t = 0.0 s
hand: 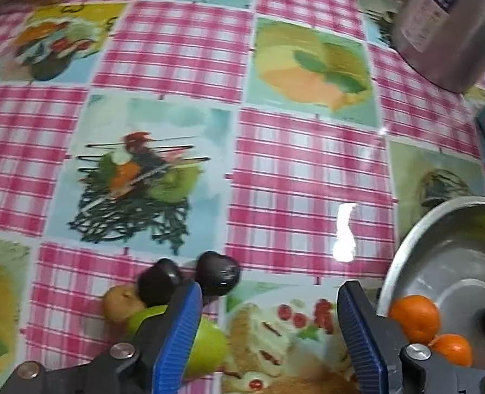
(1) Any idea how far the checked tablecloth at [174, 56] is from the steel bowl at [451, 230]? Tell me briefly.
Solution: Close to 259 mm.
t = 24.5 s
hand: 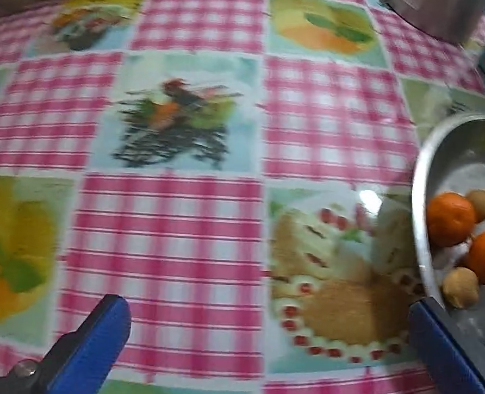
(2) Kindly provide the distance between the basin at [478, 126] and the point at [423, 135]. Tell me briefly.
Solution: About 49 mm, straight-line.
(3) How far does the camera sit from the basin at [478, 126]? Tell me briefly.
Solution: Around 214 mm.
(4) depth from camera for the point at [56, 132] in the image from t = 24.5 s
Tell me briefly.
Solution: Approximately 224 mm.
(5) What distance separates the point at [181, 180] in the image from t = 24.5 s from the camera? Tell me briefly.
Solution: Looks like 210 mm.
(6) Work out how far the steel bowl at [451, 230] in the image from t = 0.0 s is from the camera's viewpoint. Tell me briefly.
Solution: It's 214 mm away.
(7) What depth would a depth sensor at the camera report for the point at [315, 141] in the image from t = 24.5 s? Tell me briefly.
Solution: It's roughly 228 mm from the lens.
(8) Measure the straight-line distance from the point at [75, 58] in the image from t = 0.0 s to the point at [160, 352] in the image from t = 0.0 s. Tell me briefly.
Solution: Straight line: 259 mm.
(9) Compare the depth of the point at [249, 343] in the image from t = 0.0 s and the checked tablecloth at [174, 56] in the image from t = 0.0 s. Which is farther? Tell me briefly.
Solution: The more distant is the checked tablecloth at [174, 56] in the image from t = 0.0 s.
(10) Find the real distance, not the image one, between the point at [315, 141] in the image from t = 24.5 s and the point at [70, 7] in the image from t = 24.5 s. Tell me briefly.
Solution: About 315 mm, straight-line.
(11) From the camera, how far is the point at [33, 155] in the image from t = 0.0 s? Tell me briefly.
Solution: Approximately 208 mm.
